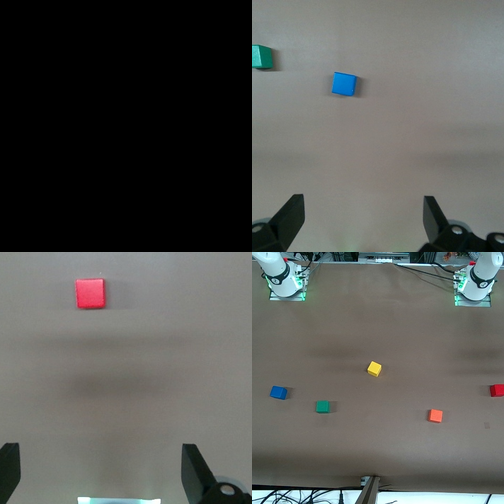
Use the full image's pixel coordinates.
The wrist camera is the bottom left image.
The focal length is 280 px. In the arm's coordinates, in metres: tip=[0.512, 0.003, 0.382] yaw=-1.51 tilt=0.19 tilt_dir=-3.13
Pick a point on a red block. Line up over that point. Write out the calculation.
Red block: at (90, 292)
Spot straight below the gripper: (115, 323)
Offset right in the picture ~ -0.042 m
Offset up in the picture ~ 0.063 m
Picture right, in the arm's axes = (cos(yaw), sin(yaw)) = (cos(-1.51), sin(-1.51)) = (0.061, -0.998)
Picture up, in the arm's axes = (-sin(yaw), cos(yaw)) = (0.998, 0.061)
Move = offset right * picture right + offset up * picture up = -0.042 * (0.061, -0.998) + 0.063 * (0.998, 0.061) = (0.060, 0.046) m
Goal = tip + move = (0.512, 0.003) + (0.060, 0.046) = (0.572, 0.049) m
Length of the move = sqrt(0.060**2 + 0.046**2) = 0.076 m
Lined up before moving (within 0.02 m)? 0.076 >= 0.02, so no
